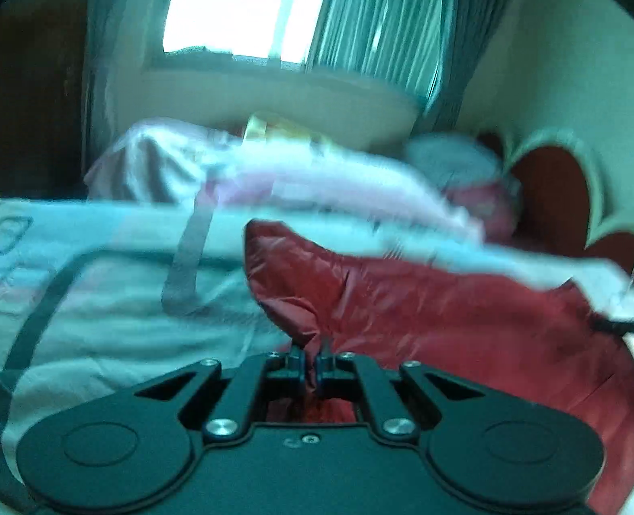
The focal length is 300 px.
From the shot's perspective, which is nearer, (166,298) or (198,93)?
(166,298)

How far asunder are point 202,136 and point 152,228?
0.577 m

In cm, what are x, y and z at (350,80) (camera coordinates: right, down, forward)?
(17.0, -91.0, 134.6)

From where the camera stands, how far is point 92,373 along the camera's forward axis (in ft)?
0.453

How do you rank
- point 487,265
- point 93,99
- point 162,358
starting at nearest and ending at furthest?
point 162,358
point 487,265
point 93,99

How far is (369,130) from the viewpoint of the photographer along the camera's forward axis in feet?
4.923

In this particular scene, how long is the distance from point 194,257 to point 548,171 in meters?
1.513

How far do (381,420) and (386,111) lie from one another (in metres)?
1.666

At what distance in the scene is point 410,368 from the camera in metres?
0.092

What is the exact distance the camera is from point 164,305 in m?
0.200

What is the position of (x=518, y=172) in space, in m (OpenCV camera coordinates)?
(1.029, -0.447, 1.248)

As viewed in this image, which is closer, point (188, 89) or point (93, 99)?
point (93, 99)

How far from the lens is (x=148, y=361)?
0.162 metres

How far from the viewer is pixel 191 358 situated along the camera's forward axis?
0.176 m

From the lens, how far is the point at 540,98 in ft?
3.656

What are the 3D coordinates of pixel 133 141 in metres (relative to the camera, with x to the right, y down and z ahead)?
(-0.466, -0.302, 0.621)

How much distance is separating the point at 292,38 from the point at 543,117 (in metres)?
1.370

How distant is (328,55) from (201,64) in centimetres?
64.7

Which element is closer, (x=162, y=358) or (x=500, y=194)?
(x=162, y=358)

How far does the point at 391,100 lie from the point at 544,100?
2.895 ft

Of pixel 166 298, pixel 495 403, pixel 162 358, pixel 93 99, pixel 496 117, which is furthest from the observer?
pixel 496 117

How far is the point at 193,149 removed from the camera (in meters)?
0.656

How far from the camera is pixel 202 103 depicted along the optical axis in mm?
1222
